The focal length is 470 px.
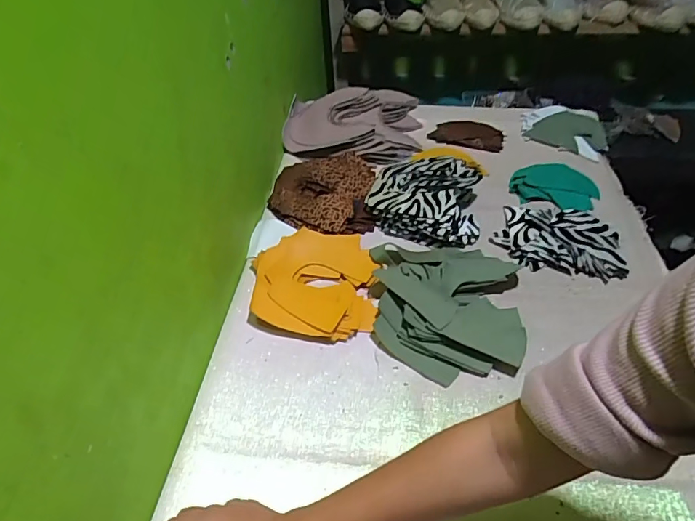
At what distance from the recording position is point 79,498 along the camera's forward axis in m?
0.369

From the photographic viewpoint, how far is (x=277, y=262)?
2.241 ft

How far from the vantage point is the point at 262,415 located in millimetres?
556

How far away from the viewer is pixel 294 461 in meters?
0.516

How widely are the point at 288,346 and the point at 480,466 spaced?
0.314 meters

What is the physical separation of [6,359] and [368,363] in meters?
0.390

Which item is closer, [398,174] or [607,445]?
[607,445]

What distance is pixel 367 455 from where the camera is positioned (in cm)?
51.9

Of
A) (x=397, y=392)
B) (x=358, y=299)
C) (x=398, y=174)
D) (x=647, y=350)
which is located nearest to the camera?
(x=647, y=350)

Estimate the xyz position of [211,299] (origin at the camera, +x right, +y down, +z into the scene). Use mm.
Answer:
(-164, 48, 574)

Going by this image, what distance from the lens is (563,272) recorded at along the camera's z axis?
2.233 ft

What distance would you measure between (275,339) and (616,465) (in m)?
0.417

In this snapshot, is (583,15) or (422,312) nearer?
(422,312)

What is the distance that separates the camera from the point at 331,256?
2.287 ft

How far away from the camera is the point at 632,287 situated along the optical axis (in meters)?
0.663

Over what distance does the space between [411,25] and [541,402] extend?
2.940 ft

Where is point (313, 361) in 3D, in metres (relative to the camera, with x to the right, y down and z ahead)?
(-0.043, 0.128, 0.601)

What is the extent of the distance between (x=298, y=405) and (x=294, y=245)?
0.247 meters

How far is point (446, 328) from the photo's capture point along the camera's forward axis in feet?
1.940

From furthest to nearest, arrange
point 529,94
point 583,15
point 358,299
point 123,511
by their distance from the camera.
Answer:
point 529,94 > point 583,15 > point 358,299 > point 123,511

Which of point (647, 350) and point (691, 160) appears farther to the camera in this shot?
point (691, 160)

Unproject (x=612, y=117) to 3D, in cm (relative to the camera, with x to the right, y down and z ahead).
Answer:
(62.2, -33.6, 111.3)

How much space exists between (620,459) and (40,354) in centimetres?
38.4
